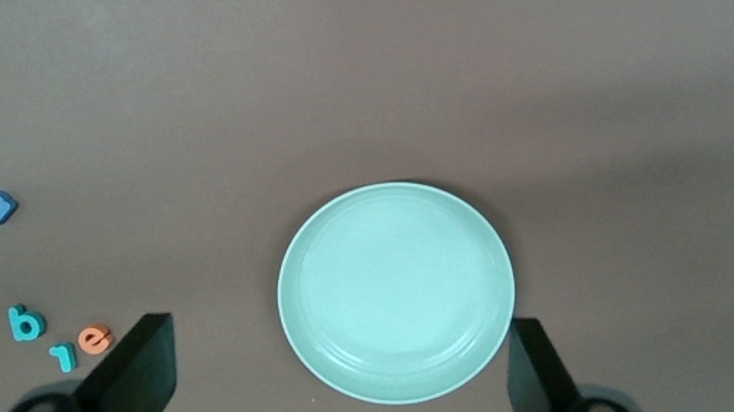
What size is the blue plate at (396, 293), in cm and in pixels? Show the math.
True span ≈ 19.7 cm
Edges: (278, 293), (514, 293)
Span in pixels = 514 − 278 = 236 px
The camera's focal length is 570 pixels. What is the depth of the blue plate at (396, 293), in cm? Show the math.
Distance from the camera = focal length × true span / span in pixels = 570 × 19.7 / 236 = 47.6 cm
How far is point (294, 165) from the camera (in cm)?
48.3
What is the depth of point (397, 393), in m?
0.495
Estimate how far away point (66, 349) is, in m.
0.506
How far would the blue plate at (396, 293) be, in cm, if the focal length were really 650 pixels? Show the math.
Distance from the camera = focal length × true span / span in pixels = 650 × 19.7 / 236 = 54.3 cm
